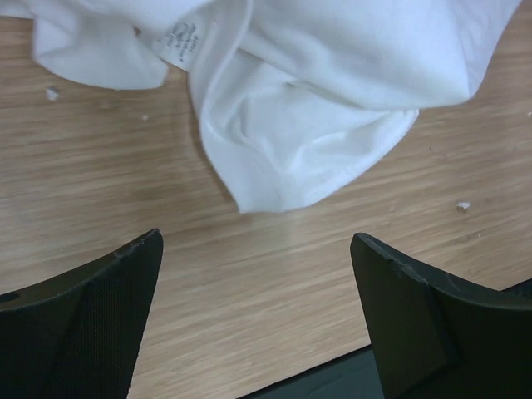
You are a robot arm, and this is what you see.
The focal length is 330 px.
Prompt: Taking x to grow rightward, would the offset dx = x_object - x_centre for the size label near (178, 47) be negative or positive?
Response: negative

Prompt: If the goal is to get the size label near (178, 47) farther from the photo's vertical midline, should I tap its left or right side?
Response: right

